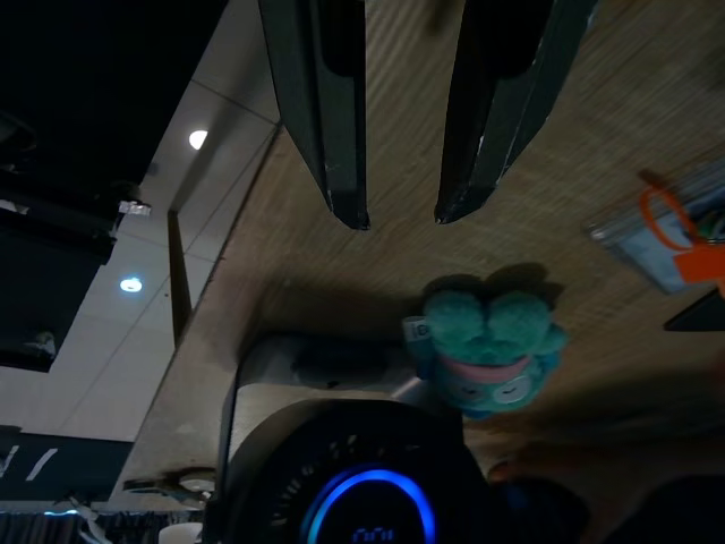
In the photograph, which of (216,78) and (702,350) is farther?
(216,78)

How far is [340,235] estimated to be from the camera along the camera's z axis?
0.710 ft

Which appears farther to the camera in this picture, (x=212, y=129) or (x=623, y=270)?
(x=212, y=129)

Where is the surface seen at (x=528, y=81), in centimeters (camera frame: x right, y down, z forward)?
(2.4, -2.9, 6.7)

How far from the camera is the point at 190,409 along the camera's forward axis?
1.253 ft

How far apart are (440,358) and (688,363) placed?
0.831 feet

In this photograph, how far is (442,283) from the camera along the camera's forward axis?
0.831 feet

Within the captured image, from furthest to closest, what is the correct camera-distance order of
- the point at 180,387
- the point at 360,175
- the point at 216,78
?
the point at 216,78
the point at 180,387
the point at 360,175

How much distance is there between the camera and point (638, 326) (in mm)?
316

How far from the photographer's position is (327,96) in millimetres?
70

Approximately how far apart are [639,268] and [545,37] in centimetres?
22.3

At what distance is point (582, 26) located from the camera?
0.207 ft

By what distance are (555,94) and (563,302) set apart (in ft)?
0.76

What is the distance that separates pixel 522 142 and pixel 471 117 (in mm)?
11

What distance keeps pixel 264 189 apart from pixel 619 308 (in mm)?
238

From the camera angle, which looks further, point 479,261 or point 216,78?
point 216,78

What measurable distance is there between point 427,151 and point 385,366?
6.35 inches

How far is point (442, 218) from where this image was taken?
128 mm

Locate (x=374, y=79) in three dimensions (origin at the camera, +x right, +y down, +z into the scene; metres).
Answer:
(0.003, -0.066, 0.148)

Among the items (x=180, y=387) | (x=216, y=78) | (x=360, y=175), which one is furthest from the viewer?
(x=216, y=78)

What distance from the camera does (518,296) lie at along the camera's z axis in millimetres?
247

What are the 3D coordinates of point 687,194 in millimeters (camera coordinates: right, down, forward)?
(142, -38, 198)

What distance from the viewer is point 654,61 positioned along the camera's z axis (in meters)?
0.15
